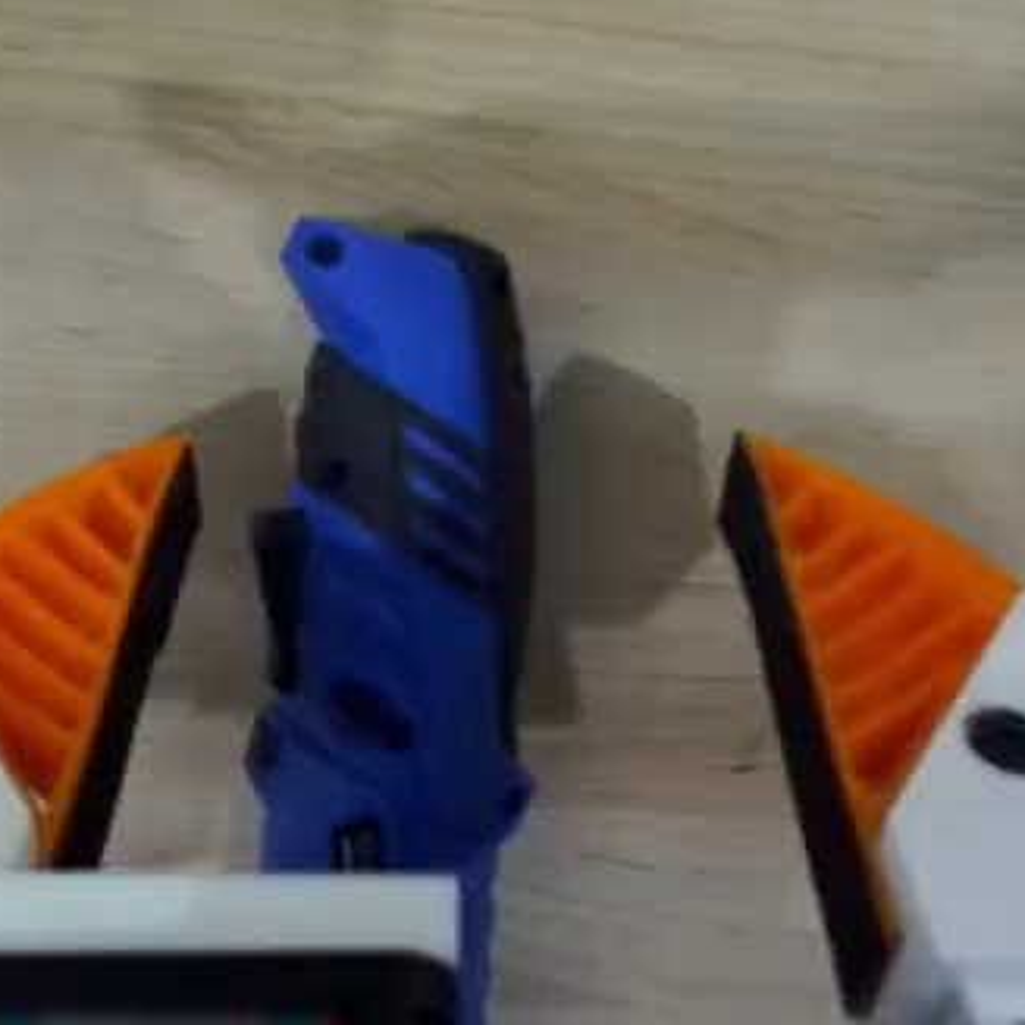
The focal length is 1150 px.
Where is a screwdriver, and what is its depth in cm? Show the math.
Location: (402, 587)
Opposite edges: (268, 617), (528, 624)
Apparent size = √((528 − 268)² + (624 − 617)²) = 260 px
Actual size ≈ 4.9 cm
Depth = focal length × actual size / apparent size = 1150 × 4.9 / 260 = 21.7 cm
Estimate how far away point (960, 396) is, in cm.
25.7
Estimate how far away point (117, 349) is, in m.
0.244
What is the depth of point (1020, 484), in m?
0.260
